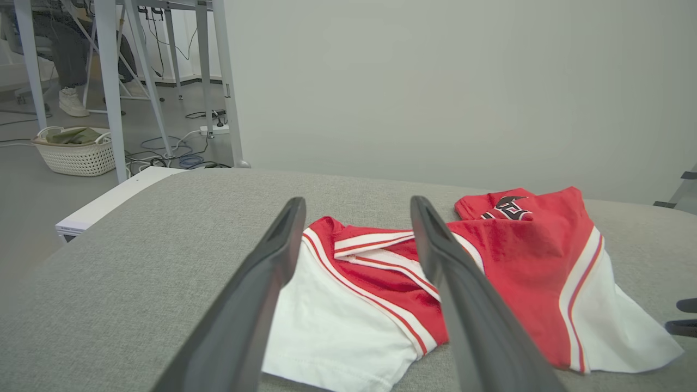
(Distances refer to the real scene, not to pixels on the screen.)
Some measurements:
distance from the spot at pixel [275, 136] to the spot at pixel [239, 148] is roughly 120 mm
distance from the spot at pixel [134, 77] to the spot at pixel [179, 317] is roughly 2721 mm
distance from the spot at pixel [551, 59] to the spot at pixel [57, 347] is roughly 837 mm
